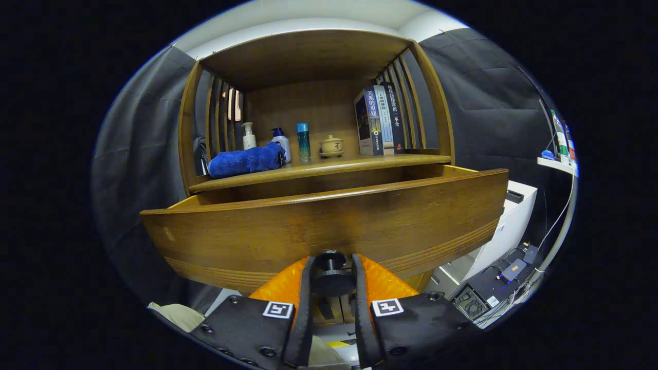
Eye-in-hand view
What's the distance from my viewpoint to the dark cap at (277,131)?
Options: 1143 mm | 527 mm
527 mm
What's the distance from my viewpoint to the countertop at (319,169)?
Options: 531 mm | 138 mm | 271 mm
271 mm
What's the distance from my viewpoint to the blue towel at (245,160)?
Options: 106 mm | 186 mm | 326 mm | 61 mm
326 mm
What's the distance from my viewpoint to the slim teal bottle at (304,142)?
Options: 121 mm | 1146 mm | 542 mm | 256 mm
542 mm
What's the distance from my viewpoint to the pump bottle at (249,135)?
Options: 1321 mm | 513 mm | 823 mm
513 mm
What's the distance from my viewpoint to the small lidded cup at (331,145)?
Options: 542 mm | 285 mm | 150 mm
542 mm
